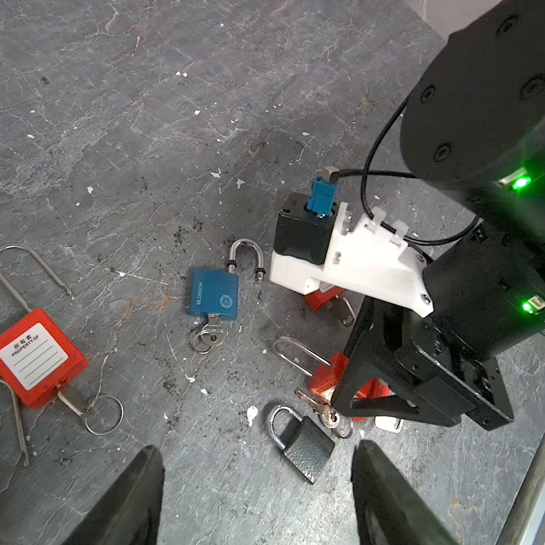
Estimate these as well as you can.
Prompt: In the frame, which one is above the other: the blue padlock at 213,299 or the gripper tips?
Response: In the frame, the blue padlock at 213,299 is above the gripper tips.

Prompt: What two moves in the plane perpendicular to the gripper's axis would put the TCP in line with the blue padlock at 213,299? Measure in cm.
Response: The gripper should go 3 cm to the left and 5 cm down.

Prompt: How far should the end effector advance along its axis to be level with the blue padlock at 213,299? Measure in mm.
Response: 165 mm from the fingertips.

